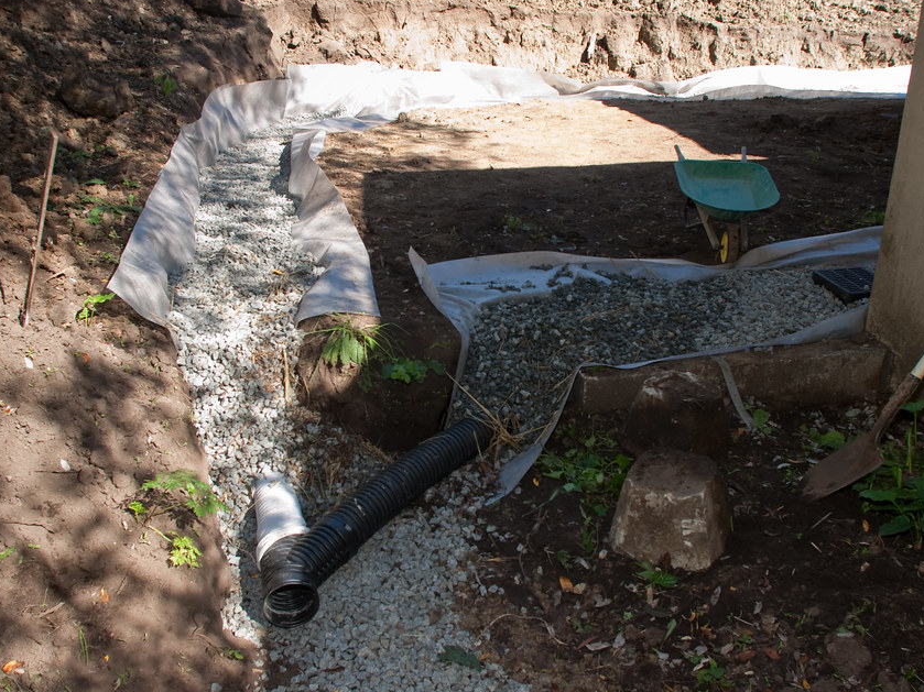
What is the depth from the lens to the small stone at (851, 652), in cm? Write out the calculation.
Edges: (828, 637), (863, 672)
True size parallel to the image plane ≈ 17.2 cm
Size in the image = sqrt((863 - 828)^2 + (672 - 637)^2) = 49 px
Focal length ≈ 760 px
Distance = focal length * true size / size in the image = 760 * 17.2 / 49 = 266.8 cm
